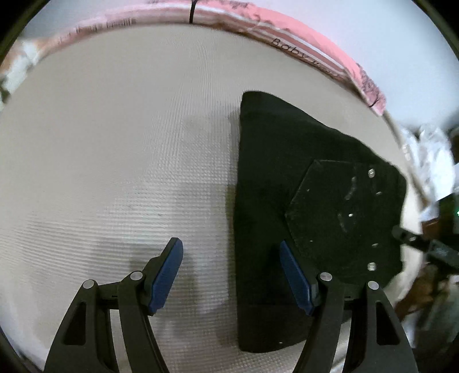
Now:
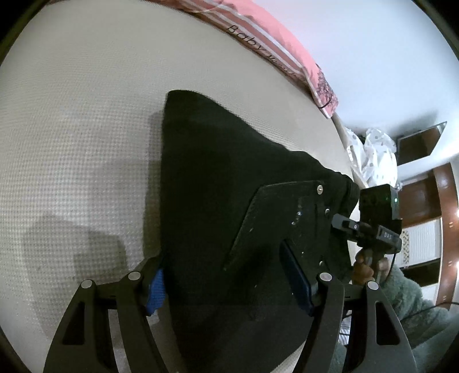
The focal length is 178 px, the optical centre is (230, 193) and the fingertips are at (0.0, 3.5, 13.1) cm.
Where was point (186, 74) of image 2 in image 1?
[250, 83]
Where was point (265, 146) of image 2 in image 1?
[319, 127]
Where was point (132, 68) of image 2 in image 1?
[208, 82]
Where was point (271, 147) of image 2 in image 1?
[325, 129]
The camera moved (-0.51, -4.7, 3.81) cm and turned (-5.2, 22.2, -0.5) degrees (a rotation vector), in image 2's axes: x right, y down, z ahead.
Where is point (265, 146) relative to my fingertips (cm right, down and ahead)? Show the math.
Same point in image 1: (319, 127)
Lens distortion: too large to triangulate
Estimated depth ≈ 12.8 cm
Right of the camera ≈ 2.6 cm
Down from the camera ≈ -3.6 cm
Offset = (right, down, depth) - fingertips = (2.6, -3.6, 12.8) - (0.0, 3.5, 13.1) = (2.6, -7.1, -0.3) cm
Would the fingertips close on that exact spot? no
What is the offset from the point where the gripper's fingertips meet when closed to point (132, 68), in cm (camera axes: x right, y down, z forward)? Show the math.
Same point in image 1: (208, 82)
Lens distortion: too large to triangulate
Estimated depth ≈ 11.3 cm
Right of the camera ≈ -9.1 cm
Down from the camera ≈ -11.6 cm
Offset = (right, down, depth) - fingertips = (-9.1, -11.6, 11.3) - (0.0, 3.5, 13.1) = (-9.1, -15.1, -1.8) cm
Would the fingertips close on that exact spot? no
